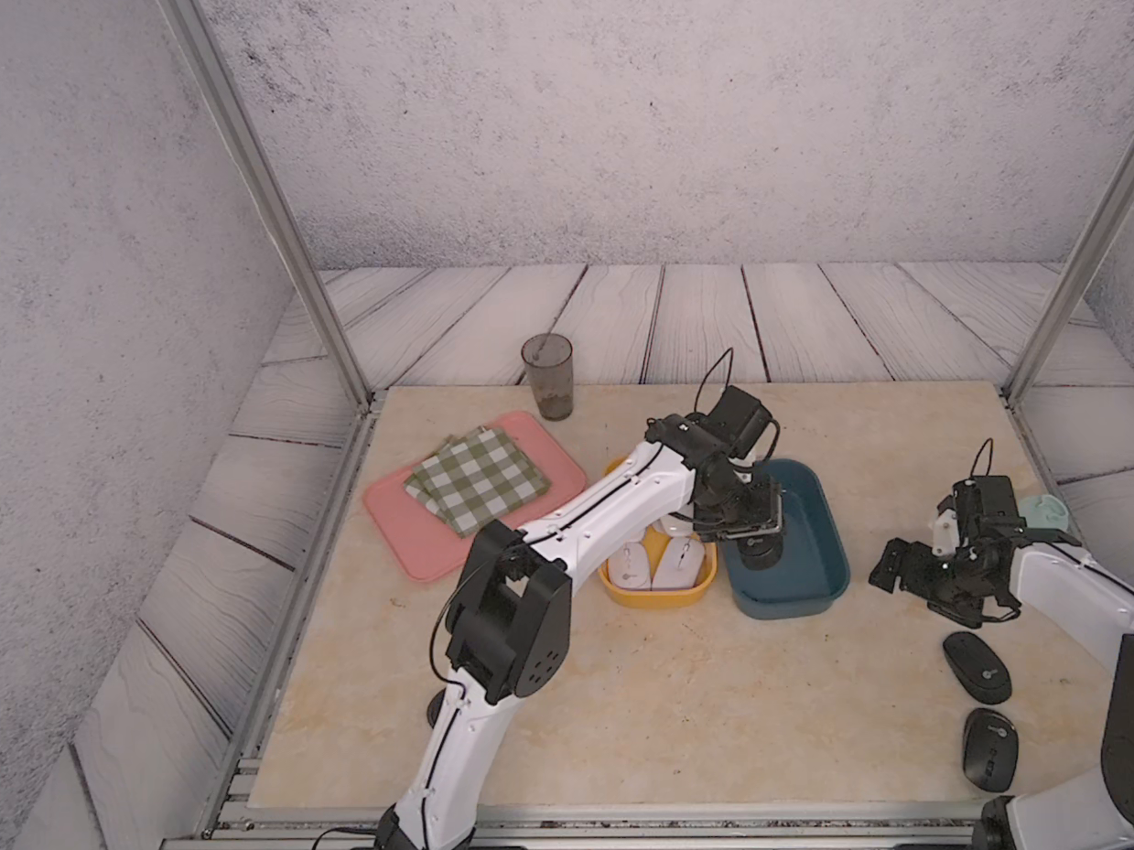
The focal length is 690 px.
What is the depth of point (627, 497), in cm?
61.7
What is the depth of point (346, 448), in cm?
122.4
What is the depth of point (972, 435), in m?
1.18
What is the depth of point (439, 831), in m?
0.62
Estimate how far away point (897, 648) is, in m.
0.92
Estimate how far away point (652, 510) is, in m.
0.64
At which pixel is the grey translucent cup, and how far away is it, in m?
(549, 357), 1.180 m
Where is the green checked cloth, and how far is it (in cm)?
(448, 484), 109.4 cm
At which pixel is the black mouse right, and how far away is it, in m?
(989, 739), 0.824 m
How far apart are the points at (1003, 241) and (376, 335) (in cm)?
102.2
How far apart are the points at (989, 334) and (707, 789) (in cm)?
87.1
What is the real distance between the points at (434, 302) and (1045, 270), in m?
0.98
